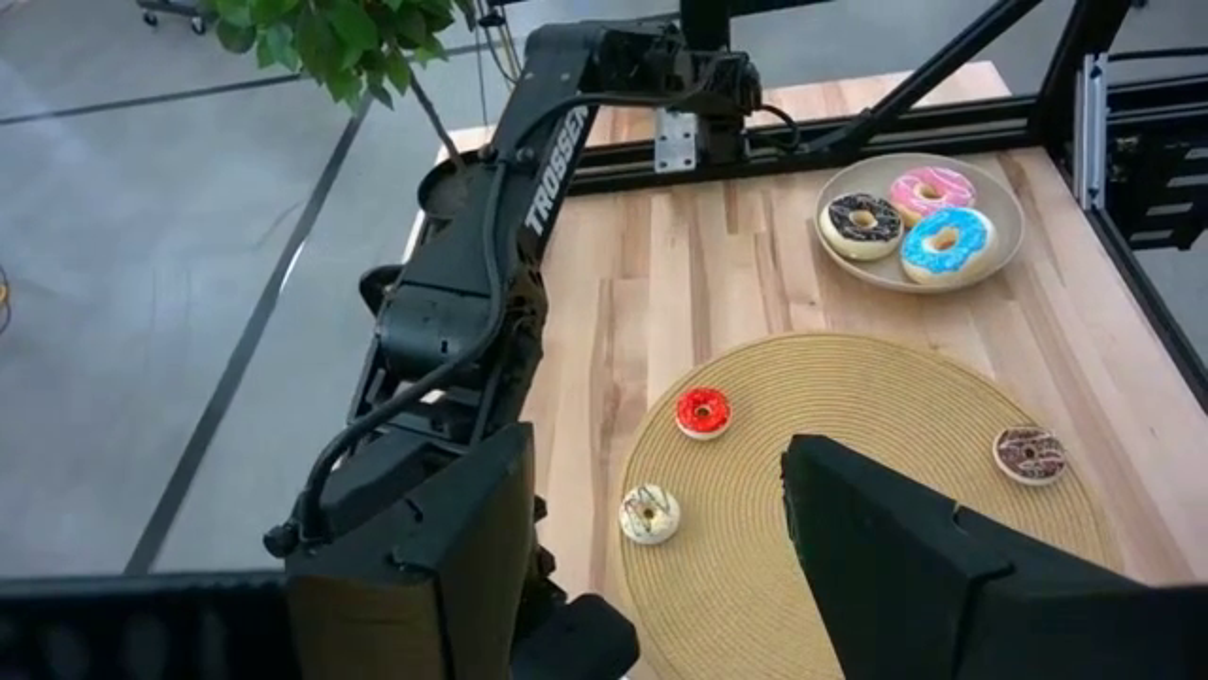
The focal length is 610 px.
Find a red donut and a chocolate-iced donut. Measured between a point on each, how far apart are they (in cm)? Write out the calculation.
Red donut: pixel (703, 407), depth ≈ 55.2 cm
Chocolate-iced donut: pixel (861, 220), depth ≈ 62.7 cm
Offset across the image ≈ 25.4 cm
Depth offset = 62.7 - 55.2 = 7.5 cm
Straight-line distance = √(offset across the image² + depth offset²) = √(25.4² + 7.5²) = 26.5 cm
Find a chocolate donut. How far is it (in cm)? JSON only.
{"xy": [1029, 452], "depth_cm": 47.5}
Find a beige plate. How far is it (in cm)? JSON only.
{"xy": [865, 178], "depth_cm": 67.3}
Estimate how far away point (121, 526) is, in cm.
164.9
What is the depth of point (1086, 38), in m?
0.60
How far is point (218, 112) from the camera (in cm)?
304.6
